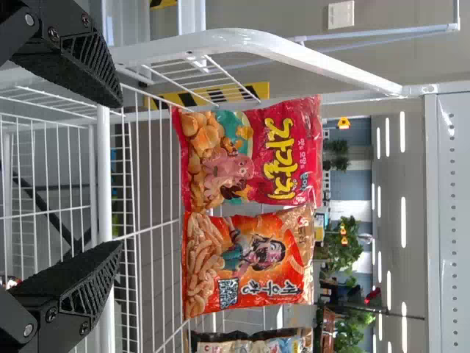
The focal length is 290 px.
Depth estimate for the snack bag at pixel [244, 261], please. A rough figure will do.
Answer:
Approximately 422 mm.
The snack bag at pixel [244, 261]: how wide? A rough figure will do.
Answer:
Approximately 201 mm.
